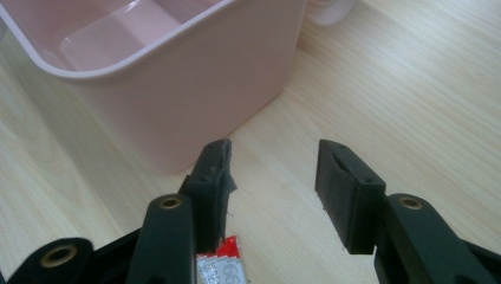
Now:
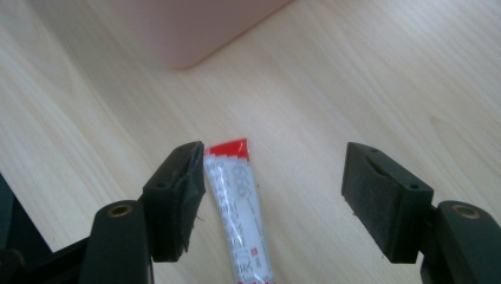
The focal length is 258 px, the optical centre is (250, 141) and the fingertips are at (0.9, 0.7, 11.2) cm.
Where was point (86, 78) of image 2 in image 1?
[92, 189]
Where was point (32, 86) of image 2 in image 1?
[45, 201]
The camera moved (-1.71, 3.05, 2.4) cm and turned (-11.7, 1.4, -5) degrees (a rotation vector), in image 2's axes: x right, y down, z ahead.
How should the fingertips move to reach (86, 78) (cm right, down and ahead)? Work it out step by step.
Match in image 1: (92, 189)
Lens distortion: small
Without the rotation = (92, 189) rotated by (11.7, -1.4, 5) degrees = (84, 122)
Disparity in y = 122 − 78 = 44 px
Pixels from centre = 122 − 141 = -19 px
Depth = (focal length × move down − pixels from centre × move ahead) ÷ disparity = (258 × 3.05 − (-19) × 2.4) ÷ 44 = (786.9 − (-45.6)) ÷ 44 = 832.5 ÷ 44 = 18.9 cm
Right of the camera = (x − centre x) × depth ÷ focal length = (86 − 250) × 18.9 ÷ 258 = -12.0 cm
Down from the camera = (y − centre y) × depth ÷ focal length = (78 − 141) × 18.9 ÷ 258 = -4.6 cm
From the fingertips = (right, down, depth) − fingertips = (-12.0, -4.6, 18.9) − (0.9, 0.7, 11.2) = (-12.9, -5.3, 7.7) cm
Between the fingers? no
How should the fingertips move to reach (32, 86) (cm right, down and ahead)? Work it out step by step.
Match in image 1: (45, 201)
Lens distortion: small
Without the rotation = (45, 201) rotated by (11.7, -1.4, 5) degrees = (36, 130)
Disparity in y = 130 − 86 = 44 px
Pixels from centre = 130 − 141 = -11 px
Depth = (focal length × move down − pixels from centre × move ahead) ÷ disparity = (258 × 3.05 − (-11) × 2.4) ÷ 44 = (786.9 − (-26.4)) ÷ 44 = 813.3 ÷ 44 = 18.5 cm
Right of the camera ≈ -15.8 cm
Down from the camera ≈ -4.0 cm
From the fingertips = (right, down, depth) − fingertips = (-15.8, -4.0, 18.5) − (0.9, 0.7, 11.2) = (-16.7, -4.7, 7.3) cm
Between the fingers? no
